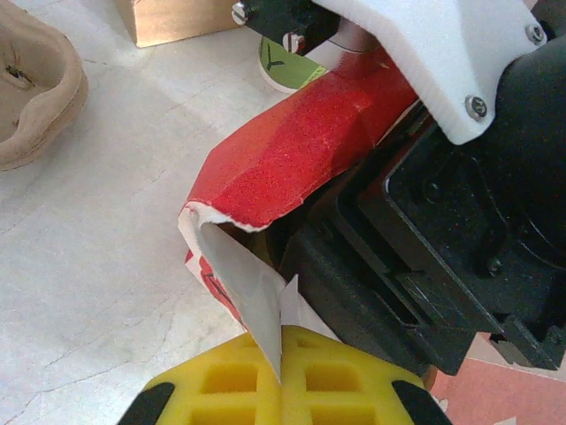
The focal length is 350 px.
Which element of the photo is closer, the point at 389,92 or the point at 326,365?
the point at 326,365

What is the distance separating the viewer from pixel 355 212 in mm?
85

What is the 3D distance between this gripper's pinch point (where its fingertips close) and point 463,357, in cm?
5.5

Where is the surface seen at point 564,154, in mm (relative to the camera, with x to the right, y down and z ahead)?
(56, -12, 67)

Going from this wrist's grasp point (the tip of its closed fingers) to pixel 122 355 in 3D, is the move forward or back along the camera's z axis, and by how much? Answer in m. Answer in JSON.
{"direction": "forward", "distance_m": 0.164}

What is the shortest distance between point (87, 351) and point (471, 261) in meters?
0.27

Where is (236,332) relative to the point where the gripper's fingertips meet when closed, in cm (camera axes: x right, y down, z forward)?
(-3.5, 6.3, 19.4)

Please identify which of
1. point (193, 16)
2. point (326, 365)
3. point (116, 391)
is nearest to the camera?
point (326, 365)

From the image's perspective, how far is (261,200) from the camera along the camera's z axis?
0.249 feet

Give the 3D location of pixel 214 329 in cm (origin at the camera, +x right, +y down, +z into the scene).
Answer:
(-5.2, 9.4, 28.1)

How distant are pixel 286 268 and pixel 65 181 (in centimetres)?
23.2

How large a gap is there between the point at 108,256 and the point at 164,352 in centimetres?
8.6

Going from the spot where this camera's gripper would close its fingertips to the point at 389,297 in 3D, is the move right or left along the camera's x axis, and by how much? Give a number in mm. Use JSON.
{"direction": "right", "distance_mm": 31}

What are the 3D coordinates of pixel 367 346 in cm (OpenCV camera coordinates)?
(2.7, 4.1, 10.6)

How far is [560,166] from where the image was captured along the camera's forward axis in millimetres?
68

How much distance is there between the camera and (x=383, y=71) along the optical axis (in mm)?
100

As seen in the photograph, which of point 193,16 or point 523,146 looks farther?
point 193,16

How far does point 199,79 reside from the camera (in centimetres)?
31.9

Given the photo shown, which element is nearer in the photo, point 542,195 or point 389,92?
point 542,195

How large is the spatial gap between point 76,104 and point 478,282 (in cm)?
26.0

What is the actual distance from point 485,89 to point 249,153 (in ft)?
0.18

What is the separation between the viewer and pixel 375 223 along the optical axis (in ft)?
0.25

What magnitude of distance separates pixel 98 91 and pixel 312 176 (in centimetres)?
27.5

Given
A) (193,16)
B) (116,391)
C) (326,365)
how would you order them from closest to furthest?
(326,365) → (116,391) → (193,16)

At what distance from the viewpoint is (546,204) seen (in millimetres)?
73

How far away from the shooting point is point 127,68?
0.30m

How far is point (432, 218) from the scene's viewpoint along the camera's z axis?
7.4 centimetres
